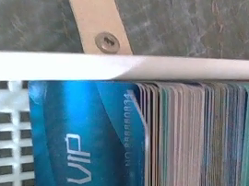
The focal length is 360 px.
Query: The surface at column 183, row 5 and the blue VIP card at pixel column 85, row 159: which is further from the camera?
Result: The surface at column 183, row 5.
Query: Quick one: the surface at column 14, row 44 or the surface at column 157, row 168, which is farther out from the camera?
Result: The surface at column 14, row 44.
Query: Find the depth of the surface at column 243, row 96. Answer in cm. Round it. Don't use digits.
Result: Fifteen centimetres.
